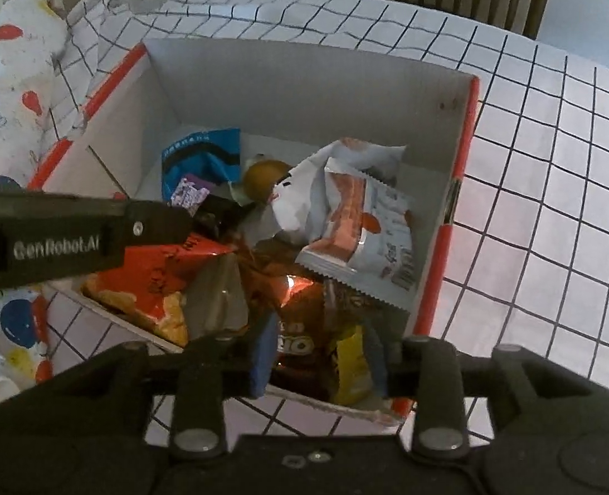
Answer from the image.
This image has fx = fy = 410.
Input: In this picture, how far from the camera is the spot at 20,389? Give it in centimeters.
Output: 27.6 cm
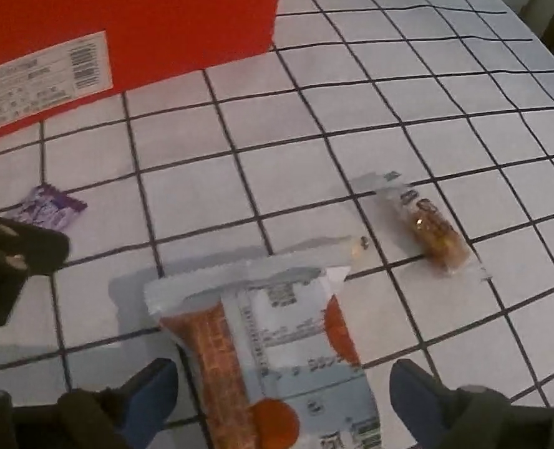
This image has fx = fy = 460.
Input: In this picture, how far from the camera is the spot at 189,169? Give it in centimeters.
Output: 20.9 cm
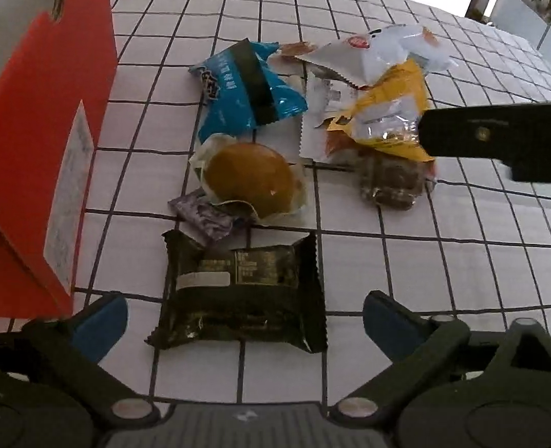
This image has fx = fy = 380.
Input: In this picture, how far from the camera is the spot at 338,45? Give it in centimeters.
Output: 24.7 cm
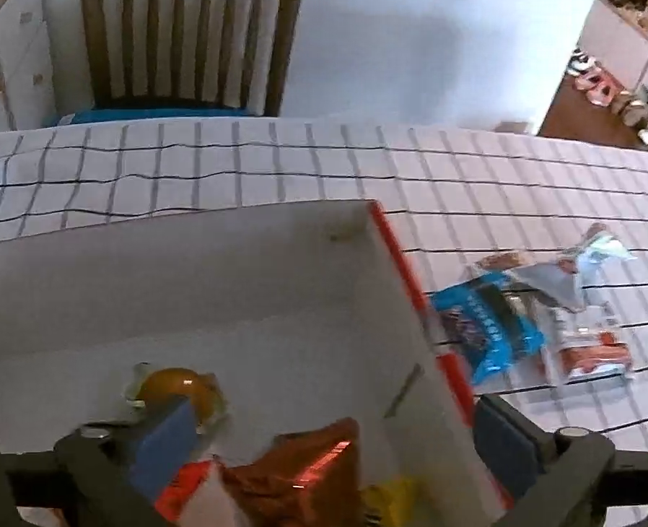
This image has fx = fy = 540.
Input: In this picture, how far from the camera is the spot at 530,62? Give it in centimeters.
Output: 122.8 cm
